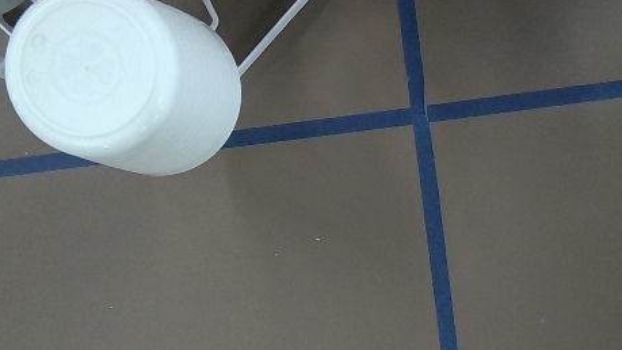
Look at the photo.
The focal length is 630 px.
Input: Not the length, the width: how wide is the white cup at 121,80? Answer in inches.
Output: 2.2 in
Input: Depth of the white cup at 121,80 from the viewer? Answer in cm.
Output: 19.9 cm
